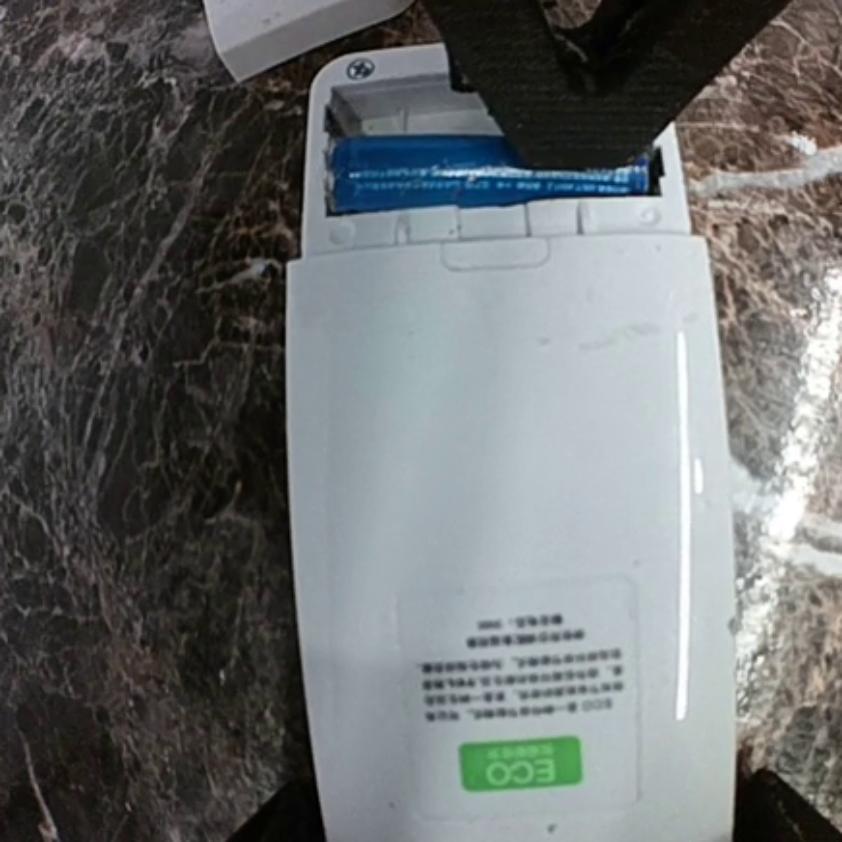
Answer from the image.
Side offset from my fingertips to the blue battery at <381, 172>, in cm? 2.0 to the left
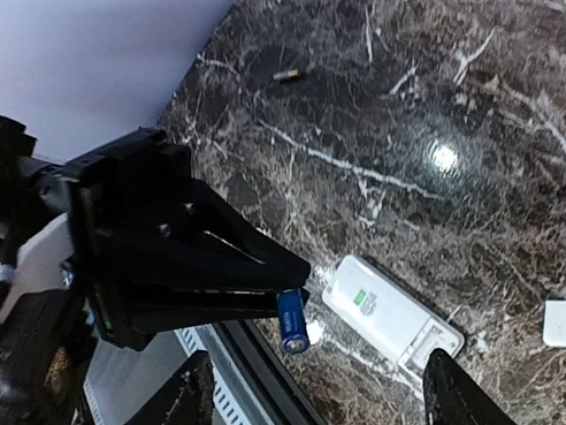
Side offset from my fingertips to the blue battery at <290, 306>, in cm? 1.1 to the left
